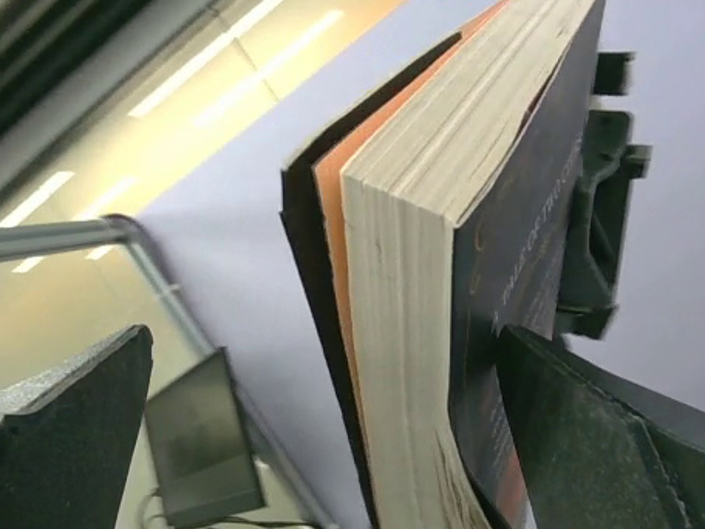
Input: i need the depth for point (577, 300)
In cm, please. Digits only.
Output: 26.6
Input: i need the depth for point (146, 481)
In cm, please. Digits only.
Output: 101.1
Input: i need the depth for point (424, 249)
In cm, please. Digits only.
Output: 10.0
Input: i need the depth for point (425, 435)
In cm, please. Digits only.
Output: 12.3
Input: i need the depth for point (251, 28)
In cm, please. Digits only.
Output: 201.7
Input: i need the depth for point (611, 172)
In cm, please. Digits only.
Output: 26.5
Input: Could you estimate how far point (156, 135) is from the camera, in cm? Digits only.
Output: 211.9
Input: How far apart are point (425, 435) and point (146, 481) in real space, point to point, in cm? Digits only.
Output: 101.6
